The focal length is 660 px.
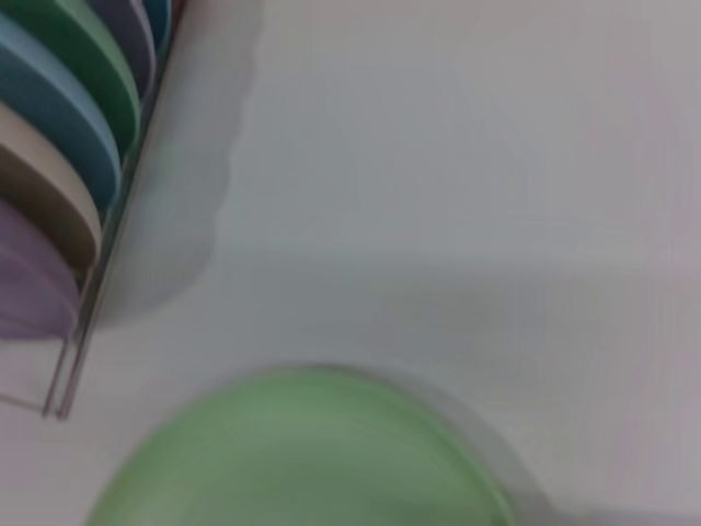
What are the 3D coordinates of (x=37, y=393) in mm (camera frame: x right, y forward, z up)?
(-159, 333, -64)

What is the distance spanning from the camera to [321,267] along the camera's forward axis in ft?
1.04

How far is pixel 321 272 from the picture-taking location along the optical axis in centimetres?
31.6

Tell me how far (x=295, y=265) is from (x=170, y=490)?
11.5cm

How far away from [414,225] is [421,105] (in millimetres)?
70

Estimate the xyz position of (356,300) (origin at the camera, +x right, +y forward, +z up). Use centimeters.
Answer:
(-0.1, 30.6, -1.7)

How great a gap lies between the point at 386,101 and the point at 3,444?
256mm

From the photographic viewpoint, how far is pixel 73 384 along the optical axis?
33.2 centimetres

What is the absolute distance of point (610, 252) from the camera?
29.6 cm

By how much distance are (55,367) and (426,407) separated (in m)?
0.19

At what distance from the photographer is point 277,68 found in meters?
0.38

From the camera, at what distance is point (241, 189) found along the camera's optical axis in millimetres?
350

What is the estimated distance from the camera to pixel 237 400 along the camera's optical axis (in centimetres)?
30.1

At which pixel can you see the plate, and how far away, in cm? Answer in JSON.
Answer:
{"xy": [306, 456], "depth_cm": 28.9}

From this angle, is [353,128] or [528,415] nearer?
[528,415]

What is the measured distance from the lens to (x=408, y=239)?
0.31 meters

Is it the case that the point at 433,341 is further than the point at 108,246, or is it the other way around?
the point at 108,246
